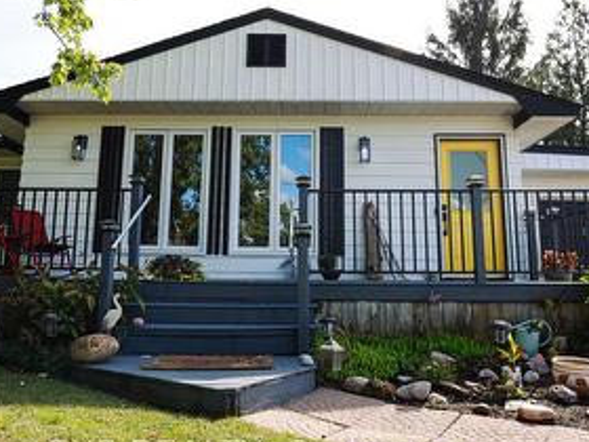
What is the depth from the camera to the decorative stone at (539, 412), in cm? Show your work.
Edge pixels: (516, 411), (557, 416)
Actual size across the line of sight ~ 26.8 cm
Size in pixels = sqrt((557 - 516)**2 + (416 - 411)**2) = 41 px
Focal length ~ 530 px
Distance = focal length * actual size / size in pixels = 530 * 26.8 / 41 = 346.4 cm
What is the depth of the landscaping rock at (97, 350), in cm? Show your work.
Edge pixels: (69, 351), (119, 344)
Actual size across the line of sight ~ 41.8 cm
Size in pixels = sqrt((119 - 69)**2 + (351 - 344)**2) = 50 px
Distance = focal length * actual size / size in pixels = 530 * 41.8 / 50 = 443.1 cm
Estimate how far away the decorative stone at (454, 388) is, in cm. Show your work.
Edge pixels: (436, 382), (470, 397)
Actual size across the line of sight ~ 27.6 cm
Size in pixels = sqrt((470 - 436)**2 + (397 - 382)**2) = 37 px
Distance = focal length * actual size / size in pixels = 530 * 27.6 / 37 = 395.4 cm
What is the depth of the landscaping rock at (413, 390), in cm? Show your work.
Edge pixels: (394, 391), (431, 391)
Actual size across the line of sight ~ 27.2 cm
Size in pixels = 431 - 394 = 37 px
Distance = focal length * actual size / size in pixels = 530 * 27.2 / 37 = 389.6 cm
